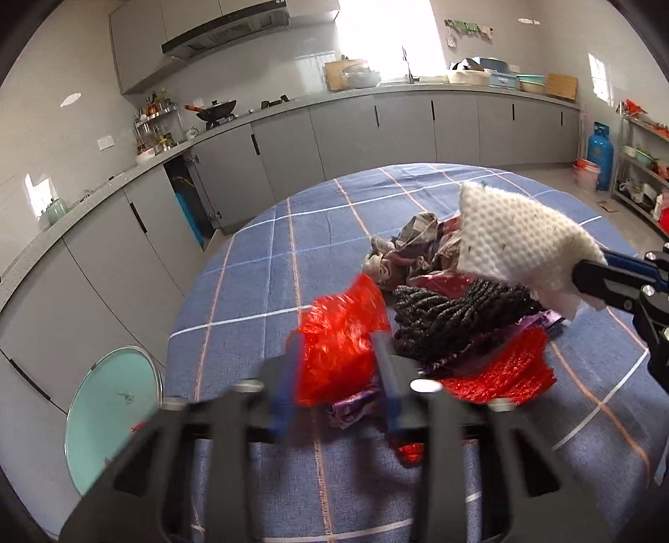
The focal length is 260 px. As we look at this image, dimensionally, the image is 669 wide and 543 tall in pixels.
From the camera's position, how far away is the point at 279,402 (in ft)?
0.232

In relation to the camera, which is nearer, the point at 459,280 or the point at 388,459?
the point at 388,459

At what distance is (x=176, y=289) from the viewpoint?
1051mm

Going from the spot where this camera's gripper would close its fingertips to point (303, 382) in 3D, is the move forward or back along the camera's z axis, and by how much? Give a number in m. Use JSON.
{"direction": "back", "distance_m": 0.026}

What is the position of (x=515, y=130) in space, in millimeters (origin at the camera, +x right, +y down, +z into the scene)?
(1565, -1254, 1560)

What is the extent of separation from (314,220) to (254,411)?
1.004 ft

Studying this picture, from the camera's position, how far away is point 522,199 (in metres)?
0.097

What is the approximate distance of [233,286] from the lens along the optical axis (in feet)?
0.874

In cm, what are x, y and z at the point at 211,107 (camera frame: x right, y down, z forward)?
(-85.8, -116.8, 136.0)

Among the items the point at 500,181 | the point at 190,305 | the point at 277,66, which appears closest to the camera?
the point at 190,305

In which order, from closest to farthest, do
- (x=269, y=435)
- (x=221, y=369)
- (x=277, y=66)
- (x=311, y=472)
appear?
(x=269, y=435) → (x=311, y=472) → (x=221, y=369) → (x=277, y=66)

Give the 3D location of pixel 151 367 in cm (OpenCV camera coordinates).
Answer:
(-20.2, 10.2, 21.7)

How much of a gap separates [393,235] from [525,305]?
0.185 meters

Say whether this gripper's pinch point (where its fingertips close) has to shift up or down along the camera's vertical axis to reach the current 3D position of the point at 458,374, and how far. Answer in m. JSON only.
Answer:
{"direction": "down", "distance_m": 0.025}

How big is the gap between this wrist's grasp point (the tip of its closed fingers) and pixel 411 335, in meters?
0.043

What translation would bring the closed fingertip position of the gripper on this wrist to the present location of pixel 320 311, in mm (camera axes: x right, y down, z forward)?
(-8, -14, 19)

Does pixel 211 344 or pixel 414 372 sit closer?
pixel 414 372

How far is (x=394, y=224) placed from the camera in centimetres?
31.1

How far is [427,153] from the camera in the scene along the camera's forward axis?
5.460 ft

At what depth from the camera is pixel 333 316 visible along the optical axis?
5.54 inches

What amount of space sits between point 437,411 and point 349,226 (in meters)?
0.283

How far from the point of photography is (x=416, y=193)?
0.366 m

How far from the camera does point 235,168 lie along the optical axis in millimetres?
1535

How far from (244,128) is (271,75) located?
2.367 feet

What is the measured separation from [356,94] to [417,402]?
1.751m

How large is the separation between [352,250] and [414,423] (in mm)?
232

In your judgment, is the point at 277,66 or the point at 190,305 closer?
the point at 190,305
